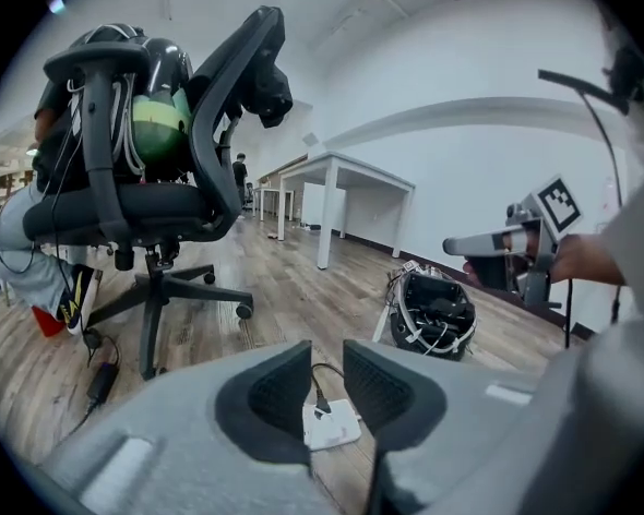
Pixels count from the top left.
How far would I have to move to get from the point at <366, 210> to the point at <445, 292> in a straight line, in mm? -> ~1512 millimeters
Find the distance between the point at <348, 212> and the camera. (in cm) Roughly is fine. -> ~222 centimeters
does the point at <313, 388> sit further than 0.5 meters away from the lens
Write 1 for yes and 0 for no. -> 0
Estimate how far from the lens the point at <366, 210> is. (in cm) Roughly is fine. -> ~195 centimeters
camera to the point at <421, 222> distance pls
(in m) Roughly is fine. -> ~1.38 meters
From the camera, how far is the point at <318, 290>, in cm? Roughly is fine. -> ~83 centimeters
